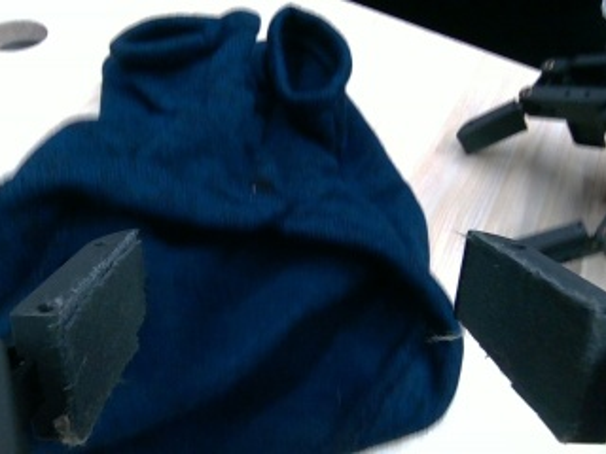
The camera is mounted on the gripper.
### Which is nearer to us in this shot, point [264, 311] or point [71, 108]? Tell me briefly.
Point [264, 311], I think.

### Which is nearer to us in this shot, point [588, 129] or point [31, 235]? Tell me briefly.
Point [31, 235], I think.

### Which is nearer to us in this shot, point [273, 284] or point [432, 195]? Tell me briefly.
Point [273, 284], I think.

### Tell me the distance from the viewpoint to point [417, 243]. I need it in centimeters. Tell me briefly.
The camera is 23.1 centimeters from point [417, 243].

